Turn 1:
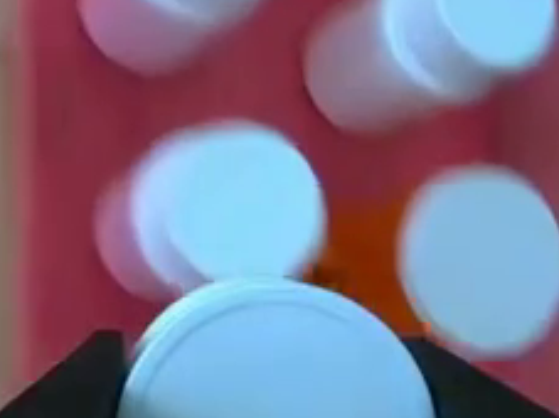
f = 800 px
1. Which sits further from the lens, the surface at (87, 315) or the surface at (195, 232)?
The more distant is the surface at (87, 315).
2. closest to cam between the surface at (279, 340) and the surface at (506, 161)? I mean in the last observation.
The surface at (279, 340) sits closer.
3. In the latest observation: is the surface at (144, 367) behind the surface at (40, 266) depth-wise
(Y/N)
N
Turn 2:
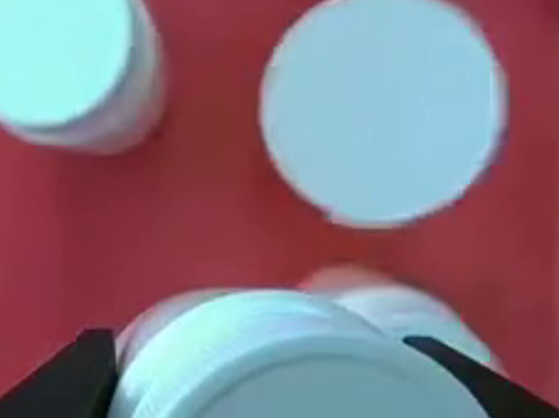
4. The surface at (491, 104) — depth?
15.7 cm.
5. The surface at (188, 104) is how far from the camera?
I'd say 22.0 cm.
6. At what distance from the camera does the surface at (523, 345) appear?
Approximately 22.8 cm.
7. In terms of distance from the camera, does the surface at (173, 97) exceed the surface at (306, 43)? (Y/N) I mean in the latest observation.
Y
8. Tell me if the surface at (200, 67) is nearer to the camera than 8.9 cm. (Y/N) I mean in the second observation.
N
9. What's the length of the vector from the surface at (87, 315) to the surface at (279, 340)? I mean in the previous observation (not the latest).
Roughly 15.0 cm in a straight line.
